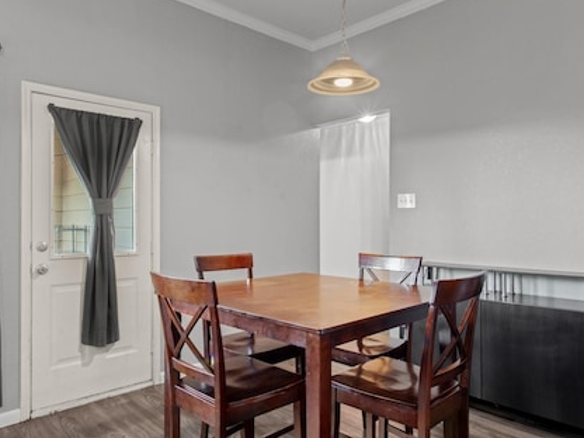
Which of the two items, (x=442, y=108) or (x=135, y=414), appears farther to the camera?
(x=442, y=108)

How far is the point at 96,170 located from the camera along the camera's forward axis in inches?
122

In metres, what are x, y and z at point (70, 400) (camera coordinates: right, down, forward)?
(-1.47, 1.21, 3.05)

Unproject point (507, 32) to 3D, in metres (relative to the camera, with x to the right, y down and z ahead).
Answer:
(1.52, -1.32, 3.34)

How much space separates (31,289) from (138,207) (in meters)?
0.90

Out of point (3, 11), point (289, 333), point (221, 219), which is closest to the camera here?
point (289, 333)

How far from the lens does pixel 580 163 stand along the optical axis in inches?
119

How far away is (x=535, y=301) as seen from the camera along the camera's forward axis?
2.95 meters

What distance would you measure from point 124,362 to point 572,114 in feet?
11.4

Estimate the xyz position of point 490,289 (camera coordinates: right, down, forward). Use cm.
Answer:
(139, 50, 333)

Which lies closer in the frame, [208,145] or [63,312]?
[63,312]

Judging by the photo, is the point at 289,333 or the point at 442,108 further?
the point at 442,108

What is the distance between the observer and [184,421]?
9.24 ft

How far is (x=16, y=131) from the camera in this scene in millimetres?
2832

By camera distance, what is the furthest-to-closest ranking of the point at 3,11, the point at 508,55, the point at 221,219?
the point at 221,219 > the point at 508,55 > the point at 3,11

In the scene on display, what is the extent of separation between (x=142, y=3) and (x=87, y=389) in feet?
9.21

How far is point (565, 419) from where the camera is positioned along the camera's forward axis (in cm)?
265

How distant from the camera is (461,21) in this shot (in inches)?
141

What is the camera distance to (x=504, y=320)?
2897 mm

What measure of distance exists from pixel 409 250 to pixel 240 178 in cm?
158

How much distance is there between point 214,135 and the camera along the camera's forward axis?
3.93m

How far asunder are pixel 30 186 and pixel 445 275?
3010 mm

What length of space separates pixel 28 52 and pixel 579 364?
3.74 meters
